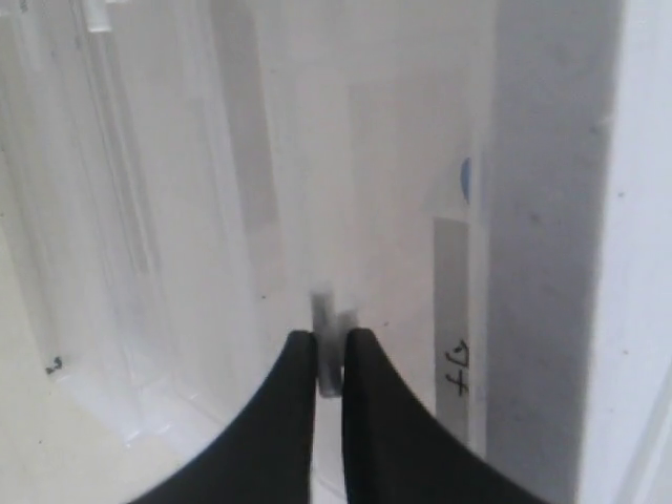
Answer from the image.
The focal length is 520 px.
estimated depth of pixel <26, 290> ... 9.0 inches
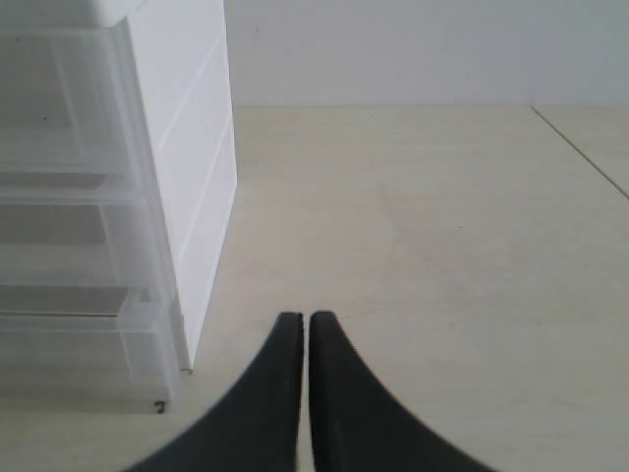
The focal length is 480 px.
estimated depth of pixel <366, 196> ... 18.8 inches
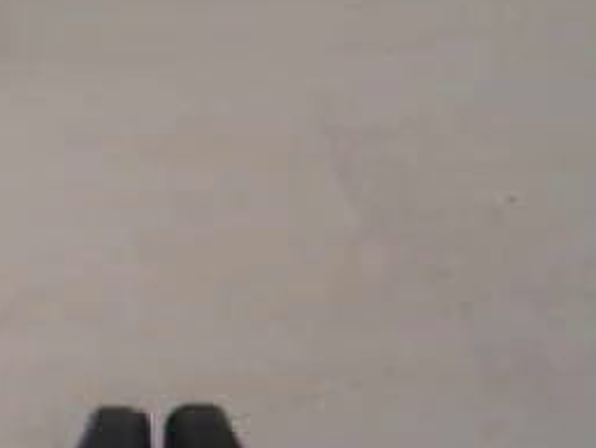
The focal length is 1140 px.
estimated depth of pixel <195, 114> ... 19.0 inches
